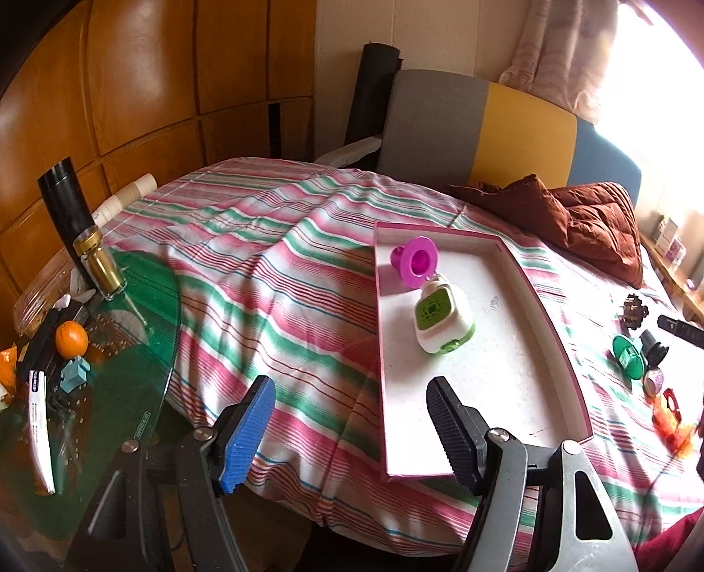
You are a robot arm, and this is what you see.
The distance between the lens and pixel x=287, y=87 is 91 centimetres.
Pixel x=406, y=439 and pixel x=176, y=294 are 29 centimetres apart.
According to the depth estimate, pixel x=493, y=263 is 33 centimetres from the camera.
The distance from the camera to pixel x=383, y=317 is 26 centimetres.
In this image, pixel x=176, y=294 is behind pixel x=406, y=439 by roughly 10 centimetres.
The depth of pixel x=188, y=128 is 62 centimetres.
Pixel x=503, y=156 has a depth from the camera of 75 centimetres.
